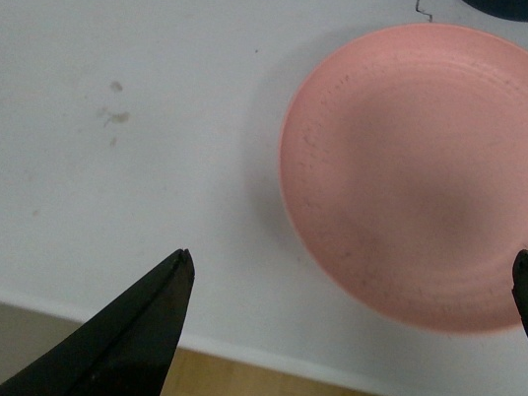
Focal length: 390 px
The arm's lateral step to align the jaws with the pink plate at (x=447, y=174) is 9.3cm right.
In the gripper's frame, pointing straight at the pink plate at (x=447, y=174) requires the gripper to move down.
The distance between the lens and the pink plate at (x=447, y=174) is 28.7cm.
